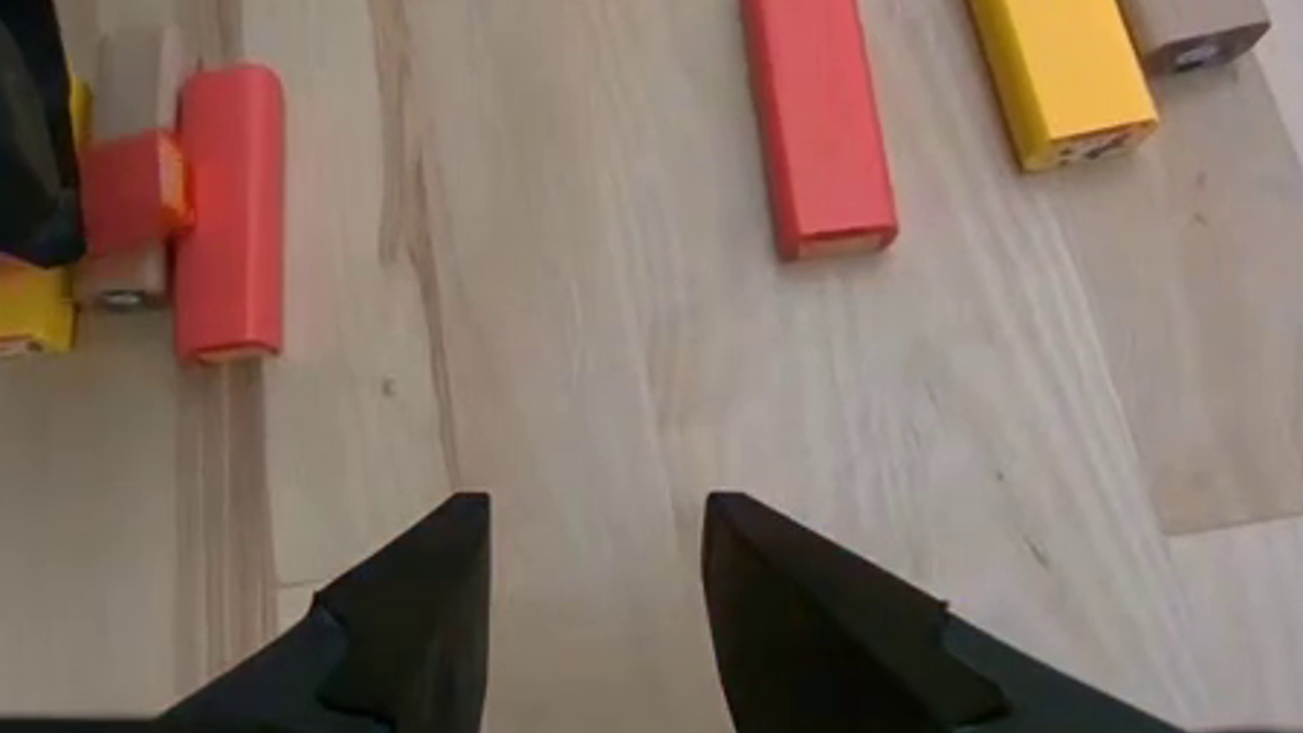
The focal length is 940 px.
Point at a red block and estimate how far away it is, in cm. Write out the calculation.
Location: (812, 73)
Endpoints: (756, 101), (873, 84)
Span in pixels = √((873 - 756)² + (101 - 84)²) = 118 px
Real span ≈ 2.5 cm
Depth = focal length · real span / span in pixels = 940 · 2.5 / 118 = 19.9 cm
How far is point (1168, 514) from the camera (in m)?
0.182
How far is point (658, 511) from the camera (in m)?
0.205
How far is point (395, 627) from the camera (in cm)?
7.1
